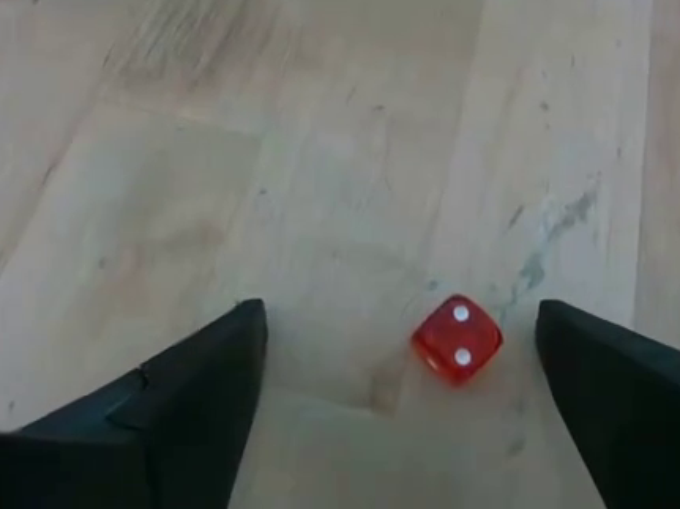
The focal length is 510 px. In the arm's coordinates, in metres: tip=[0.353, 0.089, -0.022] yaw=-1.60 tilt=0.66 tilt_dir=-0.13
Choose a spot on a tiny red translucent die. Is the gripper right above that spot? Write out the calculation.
Tiny red translucent die: pixel (458, 338)
Where the gripper would land: (401, 319)
Offset right in the image ≈ 0.008 m
Offset up in the image ≈ -0.006 m
Image right, in the arm's axes = (cos(yaw), sin(yaw)) = (cos(-1.60), sin(-1.60)) = (-0.029, -1.000)
Image up, in the arm's axes = (-sin(yaw), cos(yaw)) = (1.000, -0.029)
Move = offset right * image right + offset up * image up = 0.008 * (-0.029, -1.000) + (-0.006) * (1.000, -0.029) = (-0.006, -0.008) m
Goal = tip + move = (0.353, 0.089) + (-0.006, -0.008) = (0.347, 0.081) m
Distance to move = sqrt((-0.006)^2 + (-0.008)^2) = 0.010 m
Lined up (within 0.02 m)? 0.010 < 0.02, so yes
